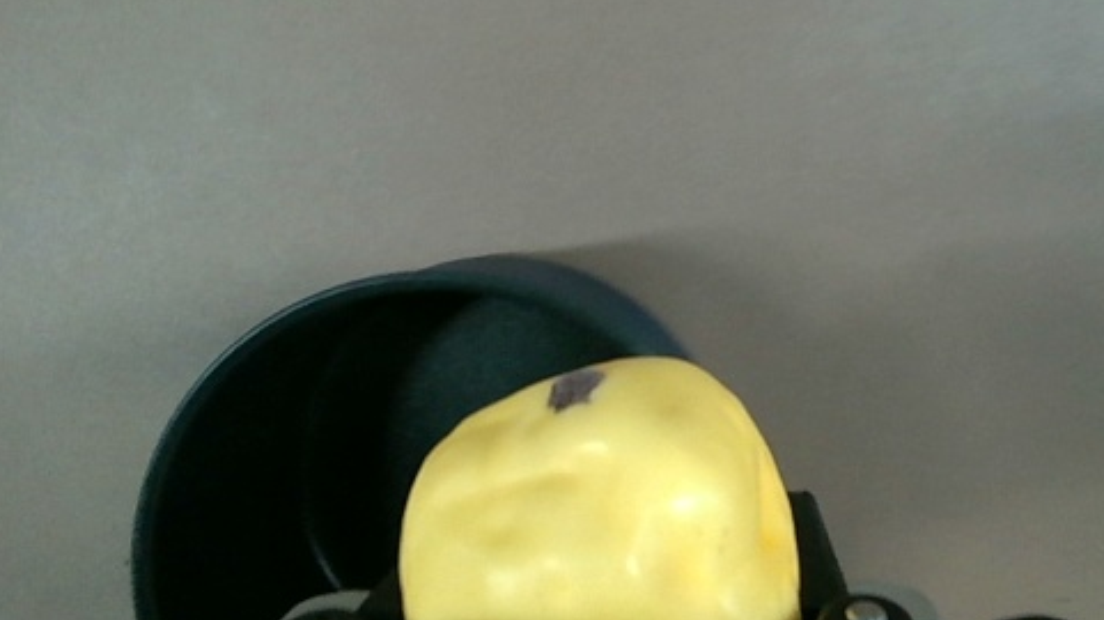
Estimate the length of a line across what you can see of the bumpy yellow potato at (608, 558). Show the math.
Physical size ≈ 5.4 cm
Edges: (400, 558), (797, 558)
Size in pixels = 797 − 400 = 397 px
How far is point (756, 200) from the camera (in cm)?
30.9
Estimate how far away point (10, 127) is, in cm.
31.5
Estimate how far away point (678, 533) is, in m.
0.111
